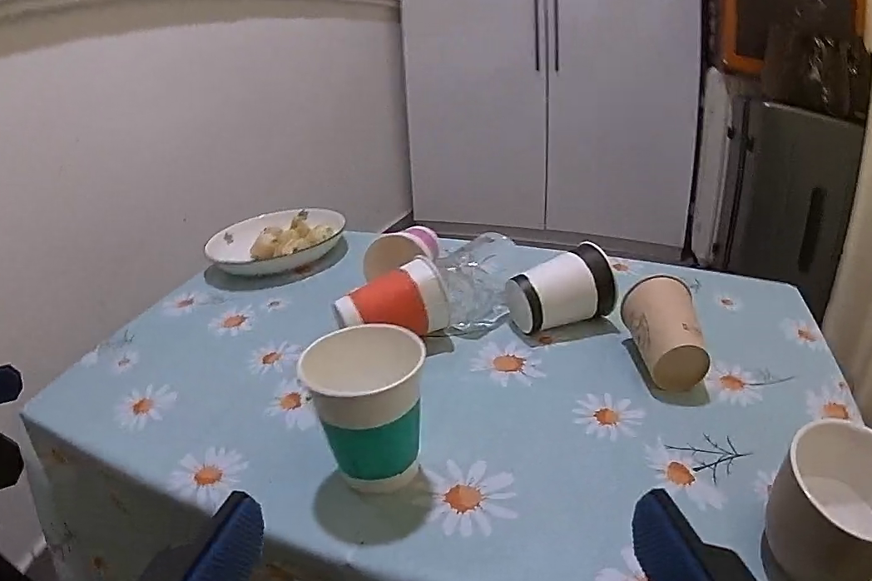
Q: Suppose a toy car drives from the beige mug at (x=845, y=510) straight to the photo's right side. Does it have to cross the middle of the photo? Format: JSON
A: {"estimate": "no"}
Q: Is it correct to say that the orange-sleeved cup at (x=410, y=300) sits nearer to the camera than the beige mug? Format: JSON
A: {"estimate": "no"}
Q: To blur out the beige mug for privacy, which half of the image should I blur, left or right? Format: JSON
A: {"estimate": "right"}
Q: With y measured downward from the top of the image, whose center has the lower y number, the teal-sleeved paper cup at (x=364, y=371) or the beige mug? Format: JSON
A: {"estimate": "the teal-sleeved paper cup"}
